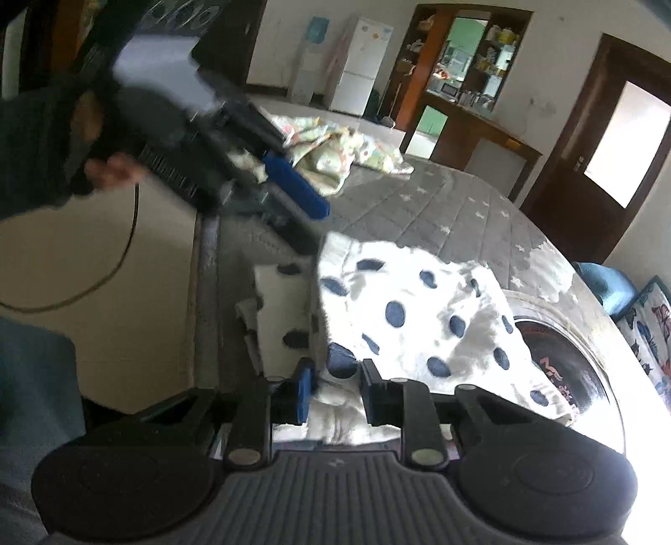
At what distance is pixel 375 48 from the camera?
10.319ft

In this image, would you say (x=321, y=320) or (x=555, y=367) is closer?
(x=321, y=320)

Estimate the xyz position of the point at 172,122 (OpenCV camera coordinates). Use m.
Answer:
(-0.079, -0.083, 0.120)

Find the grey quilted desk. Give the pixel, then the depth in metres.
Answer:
[453,206], 0.552 metres

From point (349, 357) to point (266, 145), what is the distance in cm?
14.5

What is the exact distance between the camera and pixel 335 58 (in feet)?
11.09

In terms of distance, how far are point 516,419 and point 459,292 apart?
0.22m

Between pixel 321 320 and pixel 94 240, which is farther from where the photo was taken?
pixel 94 240

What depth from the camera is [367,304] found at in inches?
8.38

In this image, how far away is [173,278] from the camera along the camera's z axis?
1050mm

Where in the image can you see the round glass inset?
[565, 356]

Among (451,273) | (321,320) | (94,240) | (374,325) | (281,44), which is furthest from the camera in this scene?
(281,44)

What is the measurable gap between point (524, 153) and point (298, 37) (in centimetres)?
335.2

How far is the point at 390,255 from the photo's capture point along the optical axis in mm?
267

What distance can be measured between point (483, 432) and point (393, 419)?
0.127 ft

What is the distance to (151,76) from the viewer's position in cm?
11.5

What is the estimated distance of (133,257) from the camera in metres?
1.05

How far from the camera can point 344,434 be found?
0.533 feet

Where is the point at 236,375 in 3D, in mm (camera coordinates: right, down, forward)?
(-69, 56, 203)
